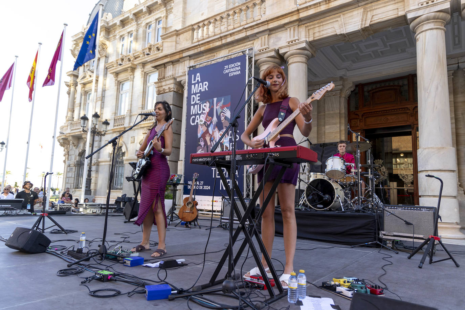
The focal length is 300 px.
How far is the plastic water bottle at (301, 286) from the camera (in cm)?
223.8
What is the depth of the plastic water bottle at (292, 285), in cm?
215.8
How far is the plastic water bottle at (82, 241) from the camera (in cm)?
387.5
